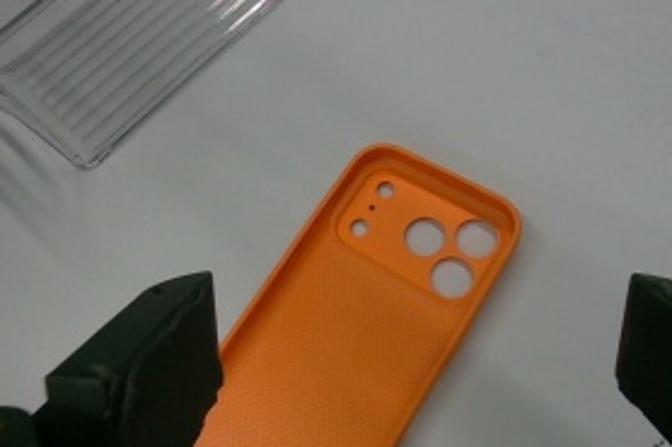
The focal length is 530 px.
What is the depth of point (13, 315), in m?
0.226
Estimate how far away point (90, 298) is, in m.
0.224
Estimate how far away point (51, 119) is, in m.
0.260
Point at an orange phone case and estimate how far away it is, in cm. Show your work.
Pixel: (349, 329)
Edges: (254, 298), (421, 400)
Size in pixels = √((421 − 254)² + (400 − 298)²) = 196 px
Real size ≈ 7.5 cm
Distance = focal length × real size ÷ size in pixels = 530 × 7.5 ÷ 196 = 20.3 cm
